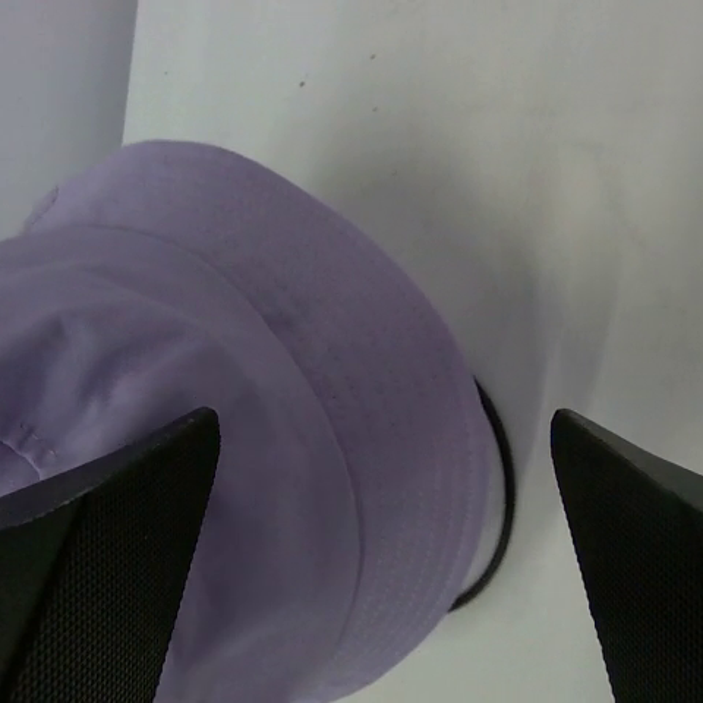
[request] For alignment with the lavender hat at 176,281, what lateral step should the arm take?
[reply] The left/right gap between the gripper fingers and the lavender hat at 176,281 measures 2.5 in left.
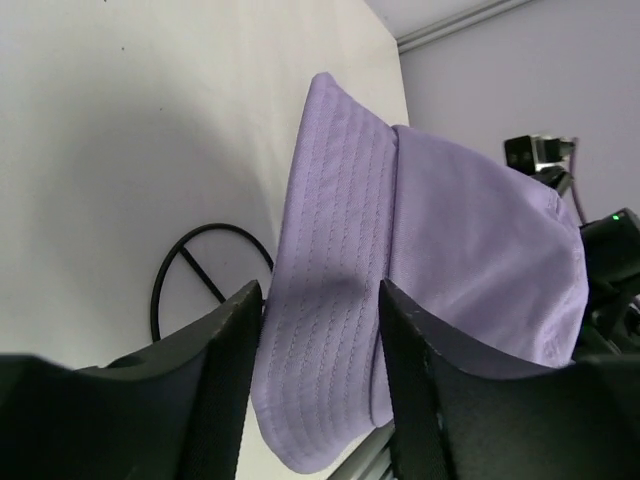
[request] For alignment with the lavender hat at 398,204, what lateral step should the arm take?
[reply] The left/right gap between the gripper fingers and the lavender hat at 398,204 measures 1.5 in right.
